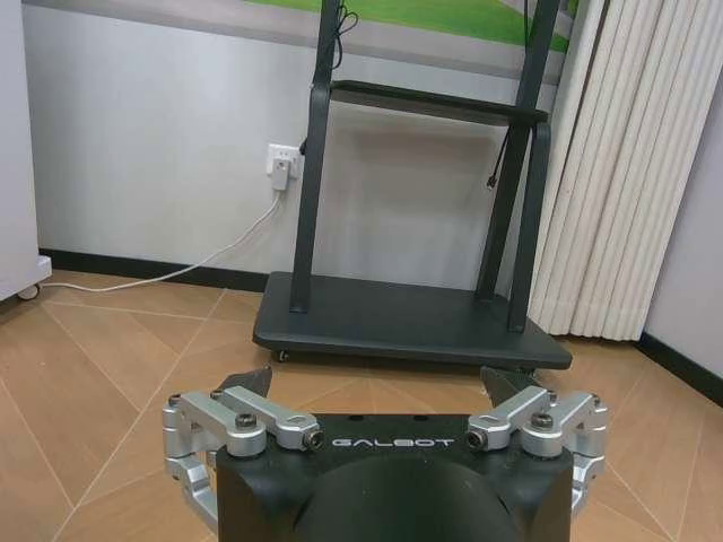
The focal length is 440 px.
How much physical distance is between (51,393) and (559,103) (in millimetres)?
1294

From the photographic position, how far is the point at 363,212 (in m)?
1.292

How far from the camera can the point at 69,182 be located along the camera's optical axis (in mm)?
1230

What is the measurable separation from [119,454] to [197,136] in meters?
0.867

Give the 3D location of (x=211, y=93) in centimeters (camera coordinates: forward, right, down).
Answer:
(118.0, -38.5, -48.9)

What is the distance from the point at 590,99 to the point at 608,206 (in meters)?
0.279

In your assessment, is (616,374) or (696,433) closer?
(696,433)

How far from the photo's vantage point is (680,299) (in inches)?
46.66

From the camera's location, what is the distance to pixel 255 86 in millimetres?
1180

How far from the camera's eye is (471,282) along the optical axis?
1372mm

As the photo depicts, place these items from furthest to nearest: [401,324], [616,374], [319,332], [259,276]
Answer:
1. [259,276]
2. [616,374]
3. [401,324]
4. [319,332]

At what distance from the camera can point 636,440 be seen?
2.794ft

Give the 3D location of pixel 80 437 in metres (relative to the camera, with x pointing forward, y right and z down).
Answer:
(0.658, -0.412, 0.244)

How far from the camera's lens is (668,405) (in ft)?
3.299

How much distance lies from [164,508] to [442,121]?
110.1cm

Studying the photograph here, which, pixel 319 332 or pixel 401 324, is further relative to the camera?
pixel 401 324

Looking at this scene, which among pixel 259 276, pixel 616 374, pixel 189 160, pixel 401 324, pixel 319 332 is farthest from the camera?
pixel 259 276

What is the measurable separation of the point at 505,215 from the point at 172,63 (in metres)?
0.971

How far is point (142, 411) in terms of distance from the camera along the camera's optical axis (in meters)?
0.737

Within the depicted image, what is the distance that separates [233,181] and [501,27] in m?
0.836

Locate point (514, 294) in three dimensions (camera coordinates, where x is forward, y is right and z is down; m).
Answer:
(1.054, 0.379, 0.045)

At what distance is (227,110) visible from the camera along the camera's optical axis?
3.919ft
